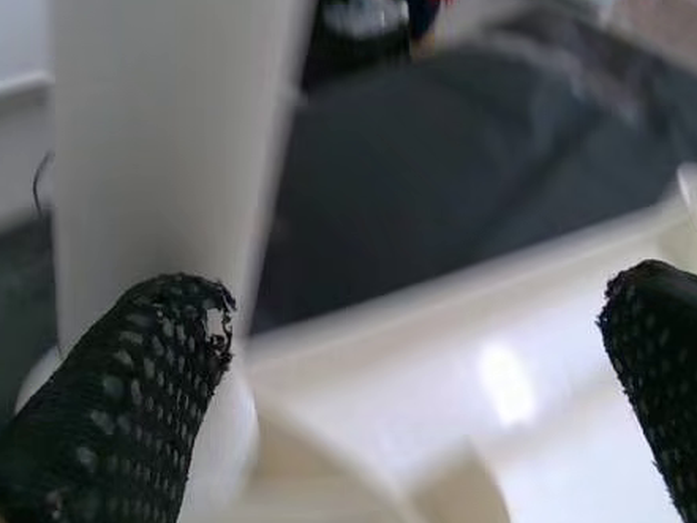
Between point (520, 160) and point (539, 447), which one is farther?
point (520, 160)

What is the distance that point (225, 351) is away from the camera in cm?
9.6

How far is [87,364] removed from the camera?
0.228 feet

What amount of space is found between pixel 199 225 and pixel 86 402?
44mm

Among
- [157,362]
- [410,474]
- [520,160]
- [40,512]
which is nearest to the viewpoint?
[40,512]

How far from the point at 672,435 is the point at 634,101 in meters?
0.474

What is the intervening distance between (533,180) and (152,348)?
0.307 metres

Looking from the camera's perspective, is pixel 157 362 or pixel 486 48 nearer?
pixel 157 362

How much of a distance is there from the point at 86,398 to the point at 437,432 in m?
0.151

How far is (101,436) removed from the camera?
0.062 metres

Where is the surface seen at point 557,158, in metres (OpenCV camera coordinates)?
(0.125, -0.061, 0.379)

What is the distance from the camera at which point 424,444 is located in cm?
19.4

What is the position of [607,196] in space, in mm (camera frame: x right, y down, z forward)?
(146, -36, 356)

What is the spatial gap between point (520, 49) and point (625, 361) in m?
0.467

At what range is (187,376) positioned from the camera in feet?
0.272

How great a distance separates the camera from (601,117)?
0.448m

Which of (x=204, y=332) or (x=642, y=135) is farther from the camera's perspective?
(x=642, y=135)

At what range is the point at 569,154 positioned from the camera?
1.276 feet

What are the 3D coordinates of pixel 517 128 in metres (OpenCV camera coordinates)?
(0.106, -0.083, 0.398)

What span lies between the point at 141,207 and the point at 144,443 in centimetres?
4.3

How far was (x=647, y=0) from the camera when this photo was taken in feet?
3.342

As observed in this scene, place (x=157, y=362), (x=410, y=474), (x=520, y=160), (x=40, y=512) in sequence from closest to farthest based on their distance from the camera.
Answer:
1. (x=40, y=512)
2. (x=157, y=362)
3. (x=410, y=474)
4. (x=520, y=160)

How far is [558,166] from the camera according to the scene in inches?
14.63
